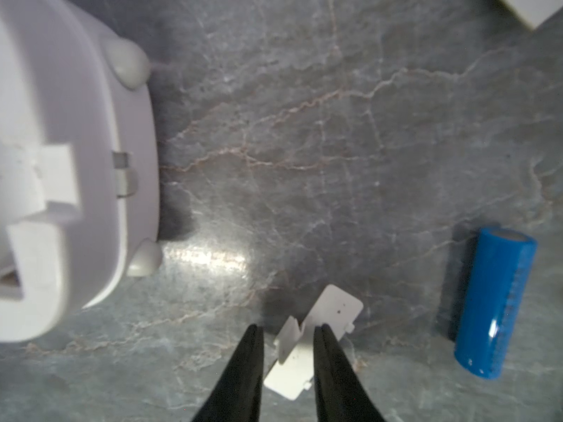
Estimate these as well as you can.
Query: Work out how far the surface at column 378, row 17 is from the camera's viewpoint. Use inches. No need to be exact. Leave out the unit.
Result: 3
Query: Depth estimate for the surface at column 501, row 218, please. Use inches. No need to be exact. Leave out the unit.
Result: 3
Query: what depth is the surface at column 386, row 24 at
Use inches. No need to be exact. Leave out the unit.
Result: 3
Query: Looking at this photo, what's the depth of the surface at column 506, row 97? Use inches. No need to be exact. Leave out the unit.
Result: 3
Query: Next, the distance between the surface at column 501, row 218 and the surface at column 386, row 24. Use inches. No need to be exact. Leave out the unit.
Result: 3
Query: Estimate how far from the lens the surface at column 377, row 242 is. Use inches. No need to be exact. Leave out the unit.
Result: 3
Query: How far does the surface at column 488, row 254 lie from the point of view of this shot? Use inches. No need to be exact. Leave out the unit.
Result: 3
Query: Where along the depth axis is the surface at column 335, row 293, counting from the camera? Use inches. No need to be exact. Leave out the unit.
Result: 4
